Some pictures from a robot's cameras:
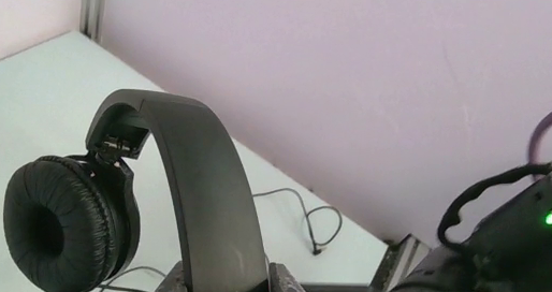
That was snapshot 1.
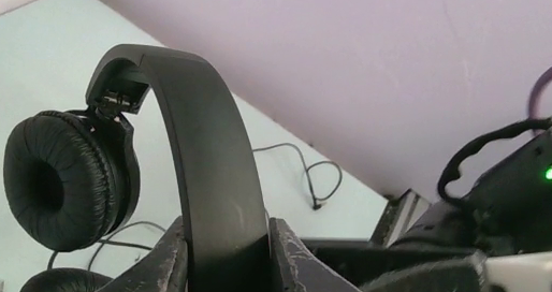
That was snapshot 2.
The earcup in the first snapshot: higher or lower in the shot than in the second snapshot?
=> lower
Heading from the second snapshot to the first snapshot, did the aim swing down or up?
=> up
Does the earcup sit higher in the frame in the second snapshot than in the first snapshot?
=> yes
